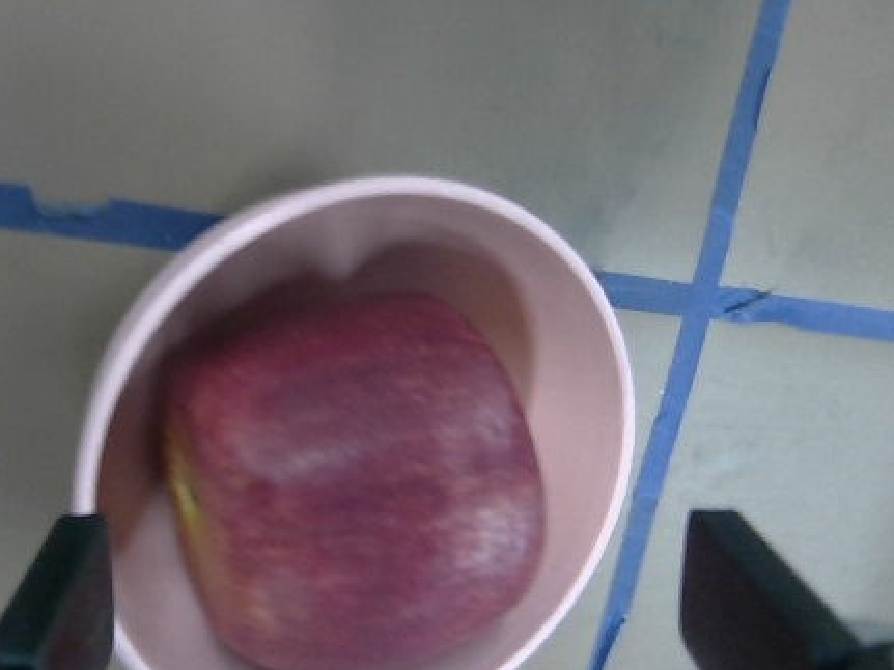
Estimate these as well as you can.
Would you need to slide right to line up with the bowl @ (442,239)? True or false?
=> True
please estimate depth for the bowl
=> Approx. 20.9 cm
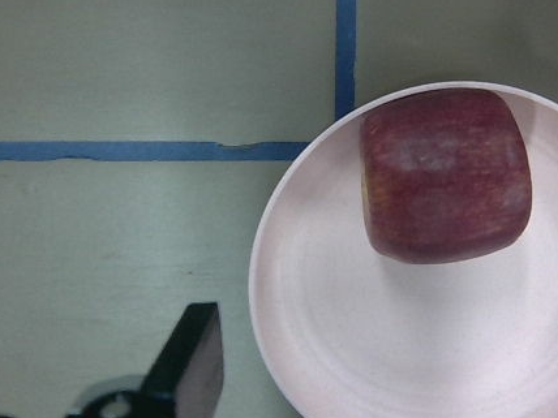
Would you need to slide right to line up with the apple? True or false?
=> True
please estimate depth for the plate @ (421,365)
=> Approx. 32.5 cm
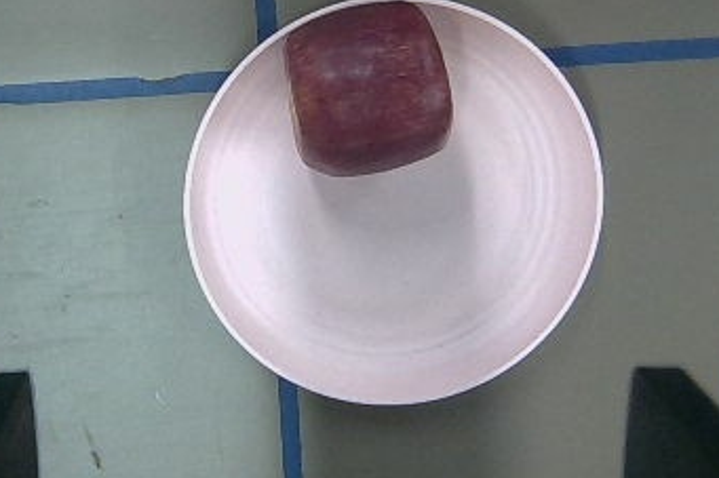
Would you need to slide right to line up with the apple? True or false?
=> True
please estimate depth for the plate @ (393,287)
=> Approx. 49.3 cm
